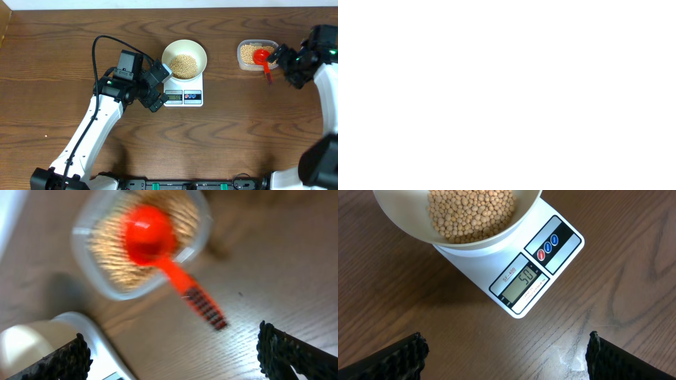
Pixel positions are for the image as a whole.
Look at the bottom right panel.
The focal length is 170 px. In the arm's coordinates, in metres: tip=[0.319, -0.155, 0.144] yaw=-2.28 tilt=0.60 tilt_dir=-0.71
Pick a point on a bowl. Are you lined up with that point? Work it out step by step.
Bowl: at (531, 205)
Where the gripper would land if it went straight down: (507, 323)
Gap right in the image ≈ 0.021 m
Gap up in the image ≈ 0.117 m
Image right, in the arm's axes = (cos(yaw), sin(yaw)) = (cos(-2.28), sin(-2.28)) = (-0.651, -0.759)
Image up, in the arm's axes = (-sin(yaw), cos(yaw)) = (0.759, -0.651)
Move = gap right × image right + gap up × image up = 0.021 × (-0.651, -0.759) + 0.117 × (0.759, -0.651) = (0.075, -0.092) m
New position = tip + move = (0.319, -0.155) + (0.075, -0.092) = (0.394, -0.247) m
Length of the move = √(0.075² + (-0.092)²) = 0.119 m
Lined up (within 0.02 m)? 0.119 ≥ 0.02, so no
